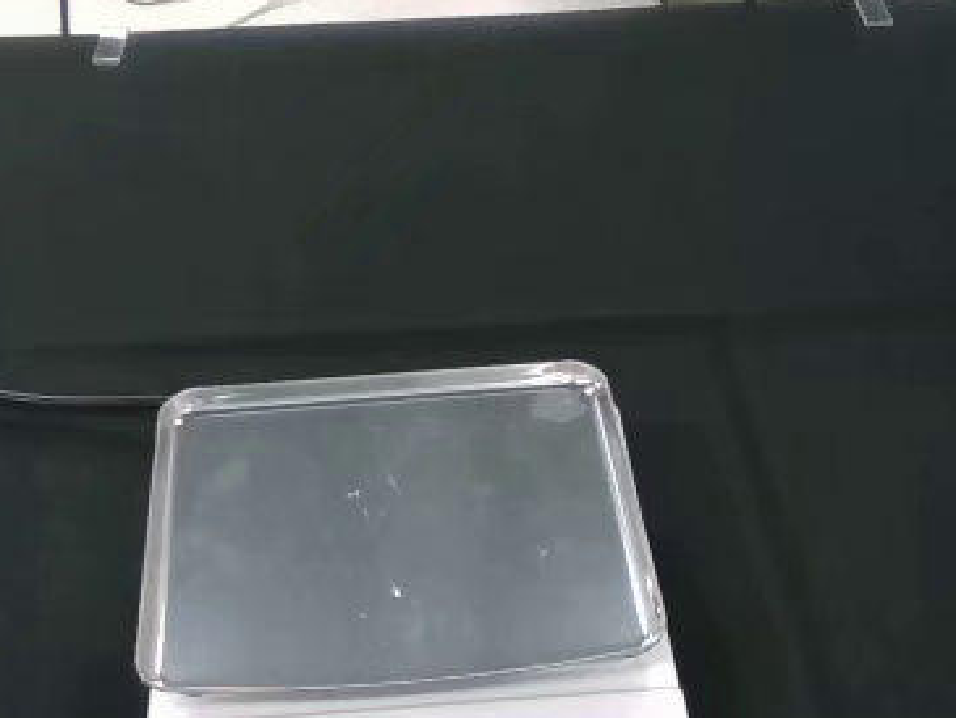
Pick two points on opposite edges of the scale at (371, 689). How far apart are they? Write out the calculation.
True size ≈ 18.0 cm
Edges: (150, 707), (672, 665)
Size in pixels = √((672 − 150)² + (707 − 665)²) = 524 px
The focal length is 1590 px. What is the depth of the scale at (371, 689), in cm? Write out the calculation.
Distance = focal length × true size ÷ size in pixels = 1590 × 18.0 ÷ 524 = 54.6 cm
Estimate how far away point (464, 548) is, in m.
0.59
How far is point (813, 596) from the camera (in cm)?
66.5
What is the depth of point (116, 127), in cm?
95.1
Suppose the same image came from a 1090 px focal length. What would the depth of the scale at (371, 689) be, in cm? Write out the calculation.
Distance = focal length × true size ÷ size in pixels = 1090 × 18.0 ÷ 524 = 37.4 cm
